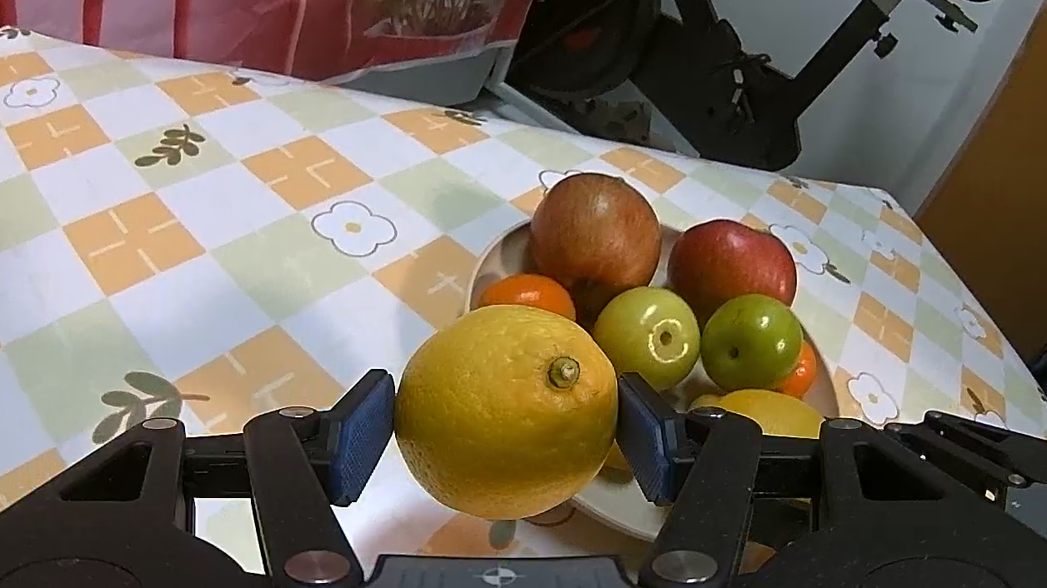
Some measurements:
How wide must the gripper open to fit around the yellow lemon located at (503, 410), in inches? 2in
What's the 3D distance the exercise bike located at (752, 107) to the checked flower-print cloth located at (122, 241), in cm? 119cm
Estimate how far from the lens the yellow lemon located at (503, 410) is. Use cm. 12cm
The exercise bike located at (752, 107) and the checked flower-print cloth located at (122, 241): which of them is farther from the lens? the exercise bike
